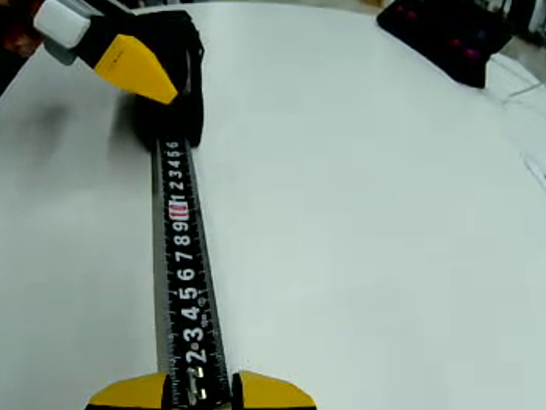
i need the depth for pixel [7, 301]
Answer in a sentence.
In this image, the depth of pixel [7, 301] is roughly 5.2 in.
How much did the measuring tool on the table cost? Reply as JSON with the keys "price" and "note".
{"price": null, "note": "The price can't be told from the photo."}
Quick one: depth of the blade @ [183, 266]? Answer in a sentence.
From where the picture was taken, the blade @ [183, 266] is about 5.8 in away.
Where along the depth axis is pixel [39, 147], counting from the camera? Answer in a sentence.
Seen from the camera, pixel [39, 147] lies at a depth of 8.6 in.
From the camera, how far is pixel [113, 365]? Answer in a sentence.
Pixel [113, 365] appears at a camera distance of 4.9 in.
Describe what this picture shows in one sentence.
A black tape measure with white numbers is stretched out across a white table, with yellow gripper fingertips at the bottom edge and another yellow-tipped tool at the top left.
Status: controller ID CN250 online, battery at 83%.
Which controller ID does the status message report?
The controller ID is CN250.
